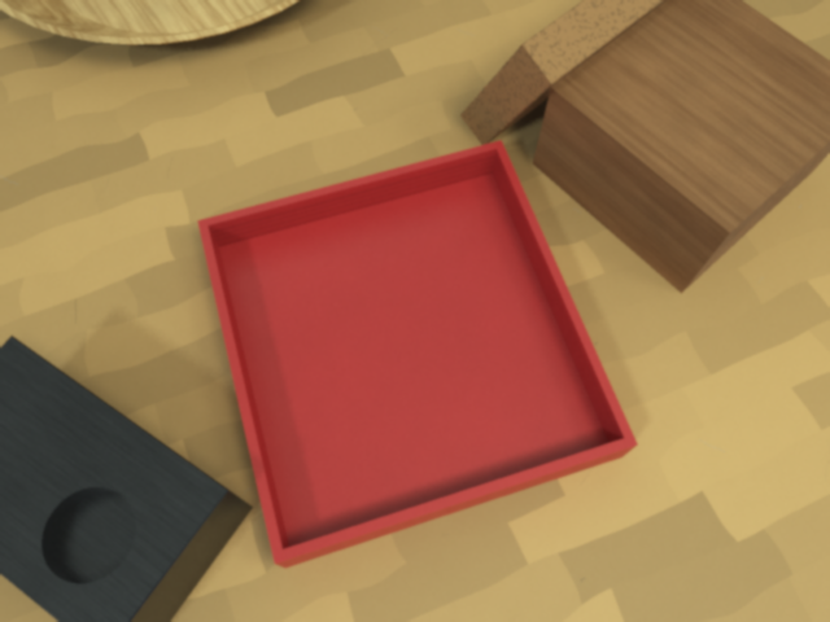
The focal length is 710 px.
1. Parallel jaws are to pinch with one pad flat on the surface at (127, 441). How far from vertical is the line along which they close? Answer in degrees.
Roughly 0 deg.
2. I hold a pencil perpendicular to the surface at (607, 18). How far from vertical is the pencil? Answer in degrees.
Roughly 23 deg.
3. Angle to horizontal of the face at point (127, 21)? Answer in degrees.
Roughly 0 deg.
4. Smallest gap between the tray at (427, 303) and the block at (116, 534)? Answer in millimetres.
Roughly 6 mm.
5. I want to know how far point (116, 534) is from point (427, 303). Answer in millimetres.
Roughly 144 mm.
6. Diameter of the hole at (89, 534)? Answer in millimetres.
Roughly 30 mm.
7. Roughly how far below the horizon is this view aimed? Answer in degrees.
Roughly 66 deg.
